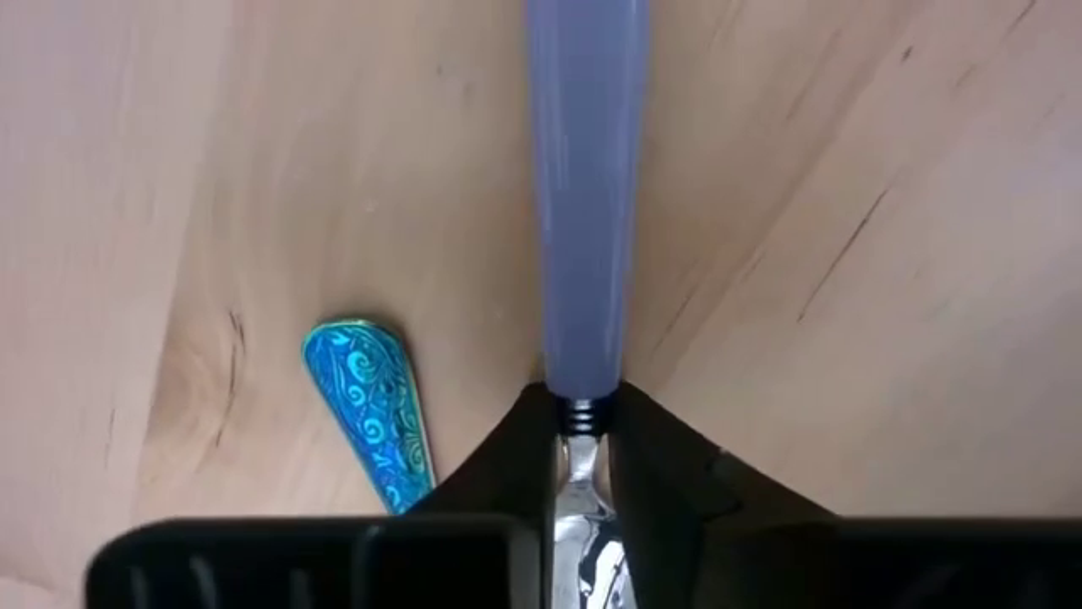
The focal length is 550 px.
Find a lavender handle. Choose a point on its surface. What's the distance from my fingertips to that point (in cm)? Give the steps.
Where the fingertips would meet: pixel (591, 400), depth ~ 10.9 cm
Lavender handle: pixel (587, 32), depth ~ 7.3 cm
Forward = object depth - fingertip depth = 7.3 - 10.9 = -3.6 cm
Right of the fingertips ~ -0.4 cm
Down from the fingertips ~ -5.5 cm
Straight-line distance = sqrt(forward**2 + right**2 + down**2) = sqrt((-3.6)**2 + (-0.4)**2 + (-5.5)**2) = 6.6 cm
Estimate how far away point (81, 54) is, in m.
0.081
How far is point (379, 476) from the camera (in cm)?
10.3
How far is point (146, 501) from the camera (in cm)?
11.7
